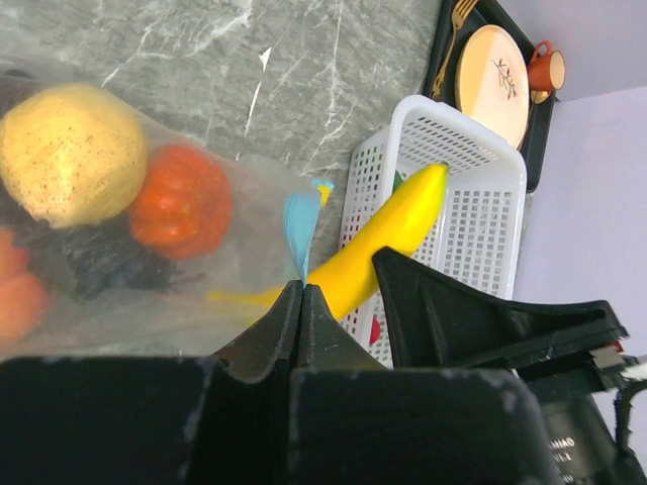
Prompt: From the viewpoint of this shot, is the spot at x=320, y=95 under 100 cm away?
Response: yes

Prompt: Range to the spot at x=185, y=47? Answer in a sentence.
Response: The distance from the camera to the spot at x=185, y=47 is 35.2 cm.

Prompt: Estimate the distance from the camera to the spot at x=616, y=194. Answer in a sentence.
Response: From the viewpoint of this photo, the spot at x=616, y=194 is 70.1 cm away.

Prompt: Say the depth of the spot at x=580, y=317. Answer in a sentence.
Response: In camera coordinates, the spot at x=580, y=317 has a depth of 17.0 cm.

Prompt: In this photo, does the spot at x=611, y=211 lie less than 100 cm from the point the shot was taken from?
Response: yes

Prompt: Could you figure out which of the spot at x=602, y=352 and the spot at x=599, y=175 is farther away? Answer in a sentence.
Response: Of the spot at x=602, y=352 and the spot at x=599, y=175, the one sitting further away is the spot at x=599, y=175.

